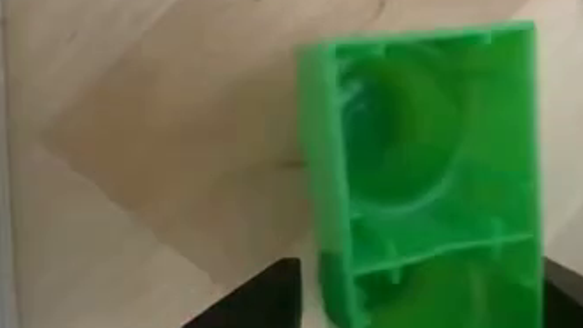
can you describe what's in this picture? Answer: a bright green, hollow plastic block fills much of the right side, with its open side showing round and divided sections inside. dark gripper fingers show at the bottom on either side of it. behind it is a blurry light wood-toned surface with a browner patch.
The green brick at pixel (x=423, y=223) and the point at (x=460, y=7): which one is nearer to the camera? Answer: The green brick at pixel (x=423, y=223).
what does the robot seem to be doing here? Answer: it seems to be holding or reaching for a green plastic block with its gripper.
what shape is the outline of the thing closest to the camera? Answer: rectangular, like a box
